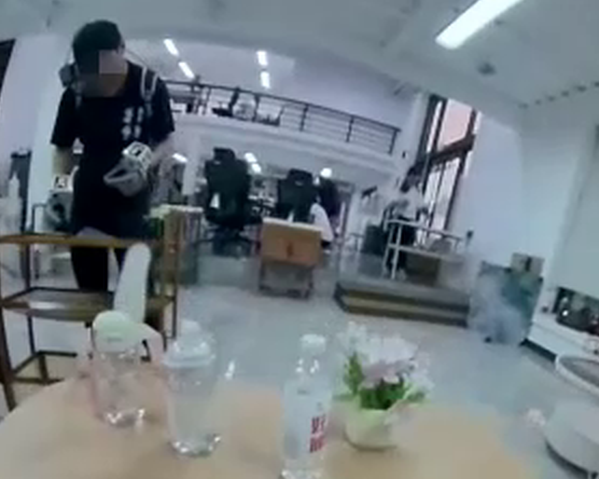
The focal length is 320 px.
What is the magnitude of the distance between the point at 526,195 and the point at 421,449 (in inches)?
151.71

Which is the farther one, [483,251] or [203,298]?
[483,251]

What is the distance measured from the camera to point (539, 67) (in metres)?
2.724

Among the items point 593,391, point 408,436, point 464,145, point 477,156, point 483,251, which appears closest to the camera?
point 408,436

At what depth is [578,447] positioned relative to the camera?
2.681ft

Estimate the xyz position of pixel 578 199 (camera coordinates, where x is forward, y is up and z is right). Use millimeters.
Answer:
(2657, 634, 2742)

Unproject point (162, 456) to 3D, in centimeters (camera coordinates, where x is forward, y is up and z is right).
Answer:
(45.3, -31.0, -23.9)

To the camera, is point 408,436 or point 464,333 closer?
point 408,436

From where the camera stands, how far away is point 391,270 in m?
4.255

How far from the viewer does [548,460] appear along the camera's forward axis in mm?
914

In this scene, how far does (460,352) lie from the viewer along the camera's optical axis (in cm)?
233.2

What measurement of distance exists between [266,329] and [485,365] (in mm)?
1736

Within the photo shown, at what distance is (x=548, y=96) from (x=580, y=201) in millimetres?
1349

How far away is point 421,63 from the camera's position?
3.584 metres

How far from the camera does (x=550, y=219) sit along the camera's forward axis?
2871 mm

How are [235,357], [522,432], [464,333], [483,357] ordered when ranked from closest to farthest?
[522,432], [235,357], [483,357], [464,333]

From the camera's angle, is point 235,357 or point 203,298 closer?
point 235,357

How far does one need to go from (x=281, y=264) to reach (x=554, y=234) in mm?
2899

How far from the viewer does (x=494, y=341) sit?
2732mm

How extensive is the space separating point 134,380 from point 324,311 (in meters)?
2.701

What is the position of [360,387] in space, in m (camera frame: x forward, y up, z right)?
(0.521, -0.251, 0.096)

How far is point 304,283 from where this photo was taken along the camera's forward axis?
3.617 m

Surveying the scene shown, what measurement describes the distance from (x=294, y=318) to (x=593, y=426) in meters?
2.357
